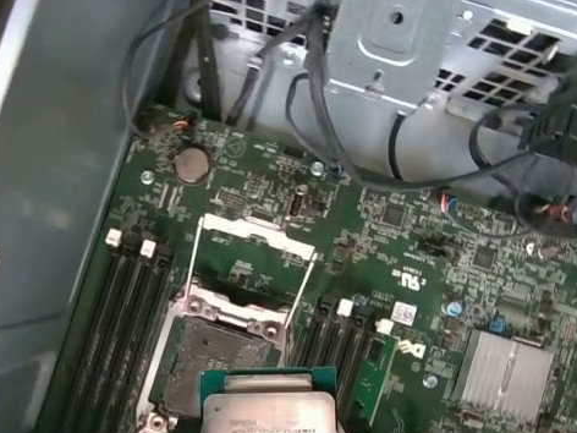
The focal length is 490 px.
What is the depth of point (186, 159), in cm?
28.3
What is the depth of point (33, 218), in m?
0.207
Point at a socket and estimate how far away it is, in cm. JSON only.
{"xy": [207, 360], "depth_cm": 28.1}
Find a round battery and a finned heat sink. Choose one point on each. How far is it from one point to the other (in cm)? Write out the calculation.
Round battery: at (192, 166), depth ≈ 28.3 cm
Finned heat sink: at (498, 378), depth ≈ 27.2 cm
Offset in the image plane ≈ 21.2 cm
Depth offset = 28.3 − 27.2 = 1.1 cm
Distance = √(offset in the image plane² + depth offset²) = √(21.2² + 1.1²) = 21.2 cm
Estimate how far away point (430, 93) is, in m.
0.298
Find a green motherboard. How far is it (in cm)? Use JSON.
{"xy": [432, 257], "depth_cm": 28.5}
